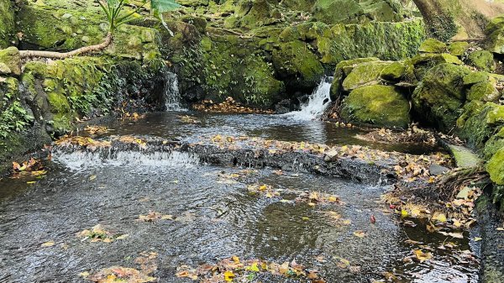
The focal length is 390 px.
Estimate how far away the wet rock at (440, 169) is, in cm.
637.9
